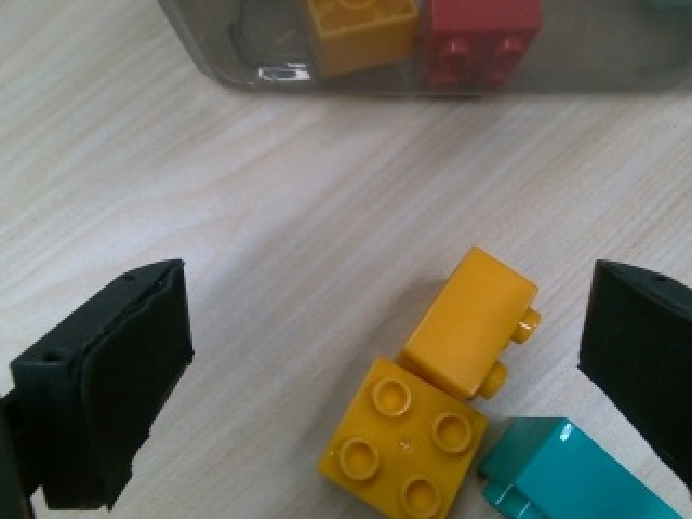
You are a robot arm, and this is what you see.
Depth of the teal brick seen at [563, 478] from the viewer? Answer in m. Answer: roughly 0.099m
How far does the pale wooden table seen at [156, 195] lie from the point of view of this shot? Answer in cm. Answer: roughly 15.6cm
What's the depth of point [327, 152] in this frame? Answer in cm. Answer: roughly 16.1cm
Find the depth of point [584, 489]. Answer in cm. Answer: roughly 9.9cm
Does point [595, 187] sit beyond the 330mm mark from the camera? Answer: no
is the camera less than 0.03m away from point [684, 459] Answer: no
